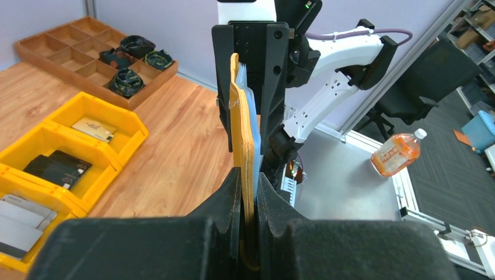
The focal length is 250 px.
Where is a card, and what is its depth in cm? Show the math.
Position in the image: (98, 129)
Edges: (78, 121), (113, 136)
Size in pixels = √((113 - 78)² + (136 - 121)²) = 38 px
Actual size ≈ 9.4 cm
Distance from the camera = focal length · actual size / size in pixels = 250 · 9.4 / 38 = 61.8 cm
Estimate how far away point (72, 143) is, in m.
0.53
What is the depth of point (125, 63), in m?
0.74
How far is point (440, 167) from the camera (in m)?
2.77
